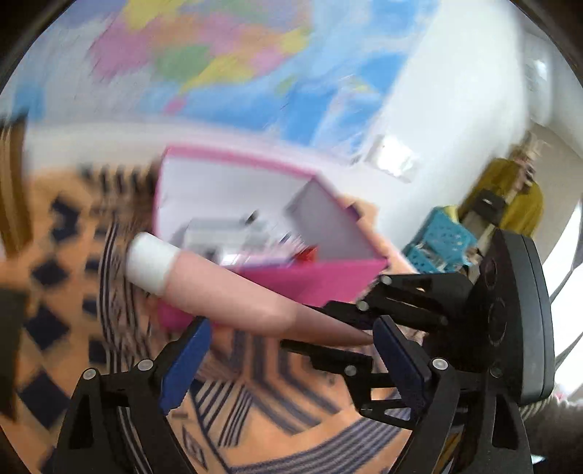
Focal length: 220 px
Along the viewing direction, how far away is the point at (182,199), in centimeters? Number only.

35.1

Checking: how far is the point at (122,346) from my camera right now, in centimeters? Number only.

15.9

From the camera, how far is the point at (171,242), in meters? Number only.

0.288

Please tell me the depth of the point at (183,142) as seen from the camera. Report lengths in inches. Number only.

12.2

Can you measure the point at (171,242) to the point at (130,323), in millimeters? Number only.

137

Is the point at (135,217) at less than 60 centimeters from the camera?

Yes.

